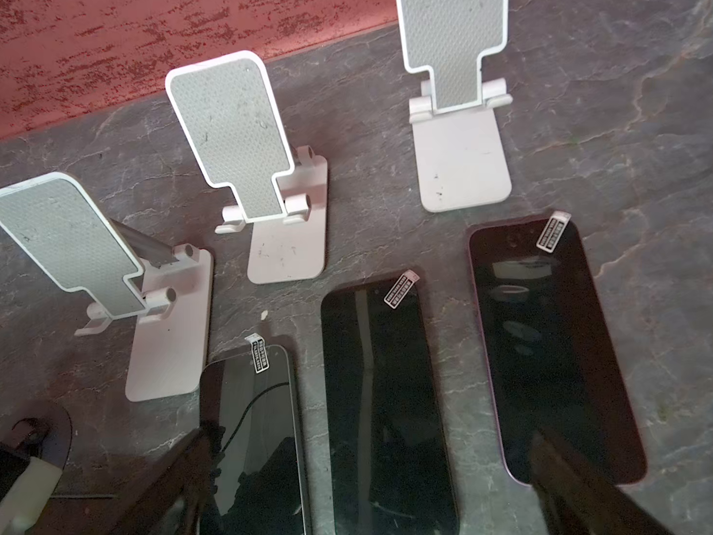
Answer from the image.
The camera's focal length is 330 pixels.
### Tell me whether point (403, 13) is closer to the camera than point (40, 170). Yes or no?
yes

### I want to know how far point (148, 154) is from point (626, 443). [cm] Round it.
approx. 47 centimeters

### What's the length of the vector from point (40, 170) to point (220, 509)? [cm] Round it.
approx. 44 centimeters

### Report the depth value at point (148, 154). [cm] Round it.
approx. 37 centimeters

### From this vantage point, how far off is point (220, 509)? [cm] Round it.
approx. 21 centimeters

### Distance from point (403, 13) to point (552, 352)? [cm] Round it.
approx. 21 centimeters

